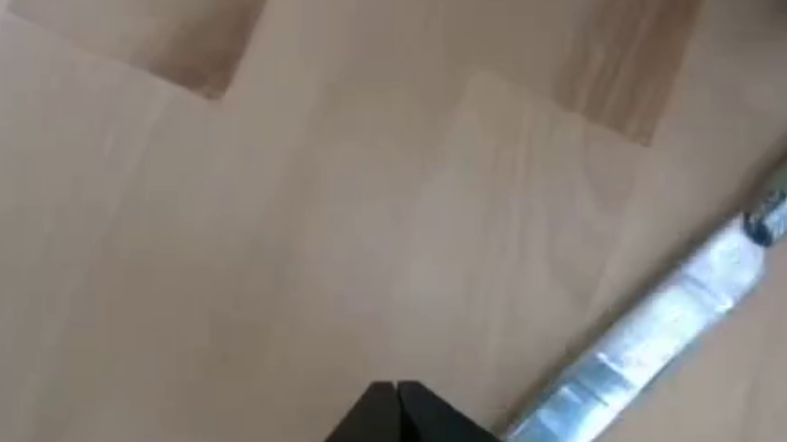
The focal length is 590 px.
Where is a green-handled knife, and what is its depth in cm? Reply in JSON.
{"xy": [609, 375], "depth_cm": 12.7}
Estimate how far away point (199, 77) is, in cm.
11.8
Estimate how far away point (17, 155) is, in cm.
11.3
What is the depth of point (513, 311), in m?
0.13
